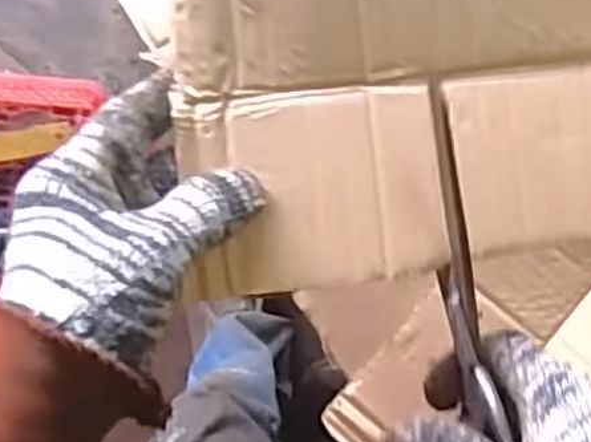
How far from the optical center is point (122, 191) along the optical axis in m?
0.379

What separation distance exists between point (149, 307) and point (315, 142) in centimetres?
11.0

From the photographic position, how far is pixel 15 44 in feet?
4.084

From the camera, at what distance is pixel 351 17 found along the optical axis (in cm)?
39.6

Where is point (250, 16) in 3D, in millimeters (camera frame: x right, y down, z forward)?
(-21, -96, 396)

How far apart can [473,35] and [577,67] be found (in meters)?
0.054

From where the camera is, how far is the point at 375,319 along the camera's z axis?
21.11 inches

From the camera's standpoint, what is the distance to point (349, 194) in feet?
1.325

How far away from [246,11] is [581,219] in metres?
0.188

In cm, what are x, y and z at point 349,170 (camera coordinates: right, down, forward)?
(2.6, -2.4, 40.3)

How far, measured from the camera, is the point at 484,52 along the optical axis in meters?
0.397

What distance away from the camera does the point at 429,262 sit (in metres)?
0.404

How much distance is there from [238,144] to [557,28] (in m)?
0.162

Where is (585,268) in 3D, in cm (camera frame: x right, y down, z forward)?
(18.2, 3.1, 52.1)

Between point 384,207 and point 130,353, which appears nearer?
point 130,353

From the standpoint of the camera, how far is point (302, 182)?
40.4cm

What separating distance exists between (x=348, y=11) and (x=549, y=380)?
0.195 meters

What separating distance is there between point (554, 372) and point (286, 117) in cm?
17.2

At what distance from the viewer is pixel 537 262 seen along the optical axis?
1.711ft
